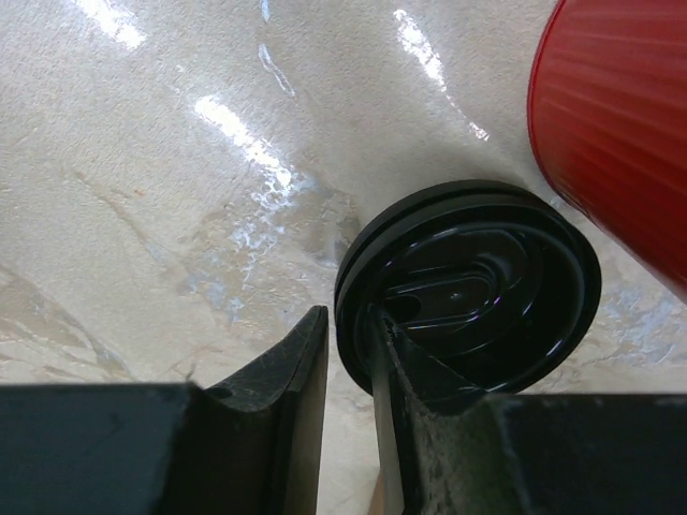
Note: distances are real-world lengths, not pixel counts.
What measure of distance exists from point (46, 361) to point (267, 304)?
0.111 meters

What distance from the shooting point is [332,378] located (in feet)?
0.663

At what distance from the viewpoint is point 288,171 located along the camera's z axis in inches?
5.88

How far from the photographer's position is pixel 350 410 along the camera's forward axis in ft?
0.705

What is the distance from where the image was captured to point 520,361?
15.6 centimetres

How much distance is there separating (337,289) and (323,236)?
0.029m

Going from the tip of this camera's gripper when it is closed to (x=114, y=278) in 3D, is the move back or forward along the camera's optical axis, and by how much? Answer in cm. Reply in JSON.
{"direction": "forward", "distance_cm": 2.2}

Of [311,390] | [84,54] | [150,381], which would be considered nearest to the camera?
[311,390]

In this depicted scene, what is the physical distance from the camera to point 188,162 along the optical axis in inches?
5.79

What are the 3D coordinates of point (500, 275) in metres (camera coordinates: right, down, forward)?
(0.053, 0.004, 0.150)

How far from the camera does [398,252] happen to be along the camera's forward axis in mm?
128

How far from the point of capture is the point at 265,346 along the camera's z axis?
191 mm

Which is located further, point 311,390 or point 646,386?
point 646,386

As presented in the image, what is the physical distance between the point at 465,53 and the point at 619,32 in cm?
4.5

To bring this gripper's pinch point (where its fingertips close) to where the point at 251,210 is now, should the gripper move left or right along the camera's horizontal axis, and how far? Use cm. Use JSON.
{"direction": "left", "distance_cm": 3.6}

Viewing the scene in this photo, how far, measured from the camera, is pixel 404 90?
13.6 cm

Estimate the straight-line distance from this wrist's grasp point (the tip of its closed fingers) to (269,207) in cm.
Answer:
4.9

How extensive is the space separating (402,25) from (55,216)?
141 mm

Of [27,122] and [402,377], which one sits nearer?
[402,377]

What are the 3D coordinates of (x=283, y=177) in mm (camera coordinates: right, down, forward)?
(-24, -31, 151)

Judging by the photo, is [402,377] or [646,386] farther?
[646,386]

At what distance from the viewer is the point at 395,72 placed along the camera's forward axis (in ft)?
0.438

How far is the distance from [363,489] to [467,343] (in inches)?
5.56

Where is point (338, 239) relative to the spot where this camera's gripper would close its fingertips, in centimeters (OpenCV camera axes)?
(-0.4, -2.7, 1.4)

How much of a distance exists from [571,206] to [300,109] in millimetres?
105

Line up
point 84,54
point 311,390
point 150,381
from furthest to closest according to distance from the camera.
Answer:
1. point 150,381
2. point 84,54
3. point 311,390

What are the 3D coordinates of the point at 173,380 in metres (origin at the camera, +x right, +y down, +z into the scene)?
(-0.086, 0.056, 0.202)
